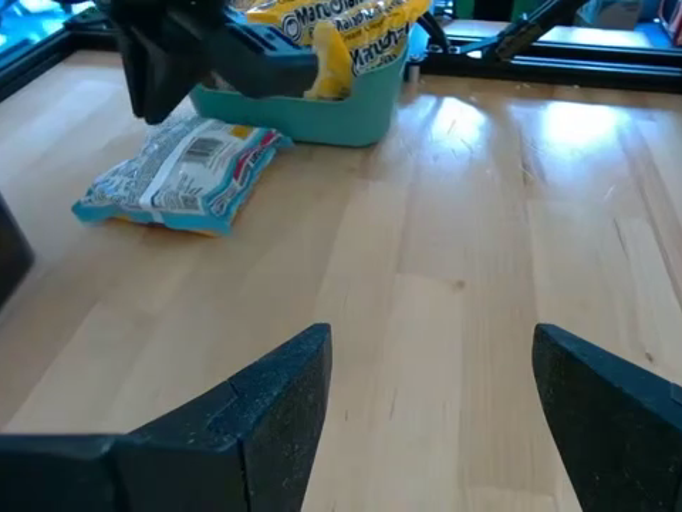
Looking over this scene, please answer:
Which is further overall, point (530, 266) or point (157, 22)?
point (530, 266)

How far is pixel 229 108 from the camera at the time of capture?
1.374 ft

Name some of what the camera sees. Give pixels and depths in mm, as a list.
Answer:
- table [499,256]: 321 mm

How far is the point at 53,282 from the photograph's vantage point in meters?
0.33

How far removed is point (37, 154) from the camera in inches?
17.33

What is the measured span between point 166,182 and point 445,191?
21.5cm

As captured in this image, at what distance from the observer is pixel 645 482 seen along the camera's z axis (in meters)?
0.06

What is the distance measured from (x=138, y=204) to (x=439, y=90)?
32.9 centimetres

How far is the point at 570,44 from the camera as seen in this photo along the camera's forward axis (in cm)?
51.4

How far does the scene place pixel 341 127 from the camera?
40.4cm

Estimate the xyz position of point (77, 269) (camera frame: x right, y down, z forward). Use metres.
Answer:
(-0.182, 0.009, 0.337)

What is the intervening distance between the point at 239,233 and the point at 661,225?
0.33 m

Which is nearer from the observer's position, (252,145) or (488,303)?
(488,303)

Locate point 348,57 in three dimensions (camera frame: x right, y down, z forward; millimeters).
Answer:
(7, -154, 358)

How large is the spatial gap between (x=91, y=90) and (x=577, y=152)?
50.9 centimetres

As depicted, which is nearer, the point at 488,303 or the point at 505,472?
the point at 505,472

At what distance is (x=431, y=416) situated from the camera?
0.24 m

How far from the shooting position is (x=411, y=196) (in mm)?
372
